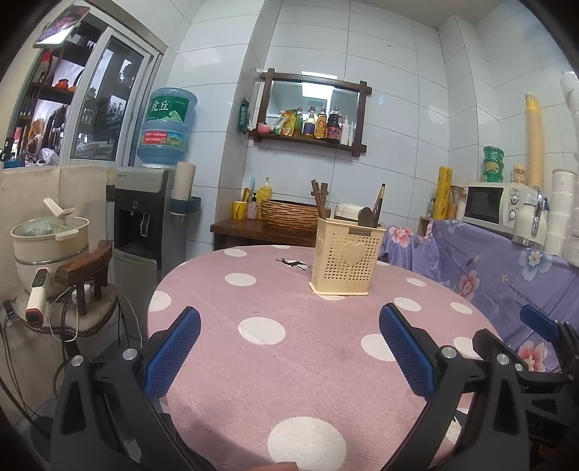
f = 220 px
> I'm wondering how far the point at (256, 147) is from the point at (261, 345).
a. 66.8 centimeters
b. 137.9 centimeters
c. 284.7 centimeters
b. 137.9 centimeters
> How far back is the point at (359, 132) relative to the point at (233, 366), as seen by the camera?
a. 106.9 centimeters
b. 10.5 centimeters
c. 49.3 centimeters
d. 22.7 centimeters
a. 106.9 centimeters
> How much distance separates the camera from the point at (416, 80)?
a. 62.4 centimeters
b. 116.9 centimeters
b. 116.9 centimeters
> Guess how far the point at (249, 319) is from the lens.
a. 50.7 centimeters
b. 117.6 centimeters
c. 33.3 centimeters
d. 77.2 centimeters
c. 33.3 centimeters
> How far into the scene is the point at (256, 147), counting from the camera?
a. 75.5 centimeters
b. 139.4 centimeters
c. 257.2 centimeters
b. 139.4 centimeters
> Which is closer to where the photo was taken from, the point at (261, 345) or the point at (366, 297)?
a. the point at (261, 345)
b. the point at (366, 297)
a. the point at (261, 345)
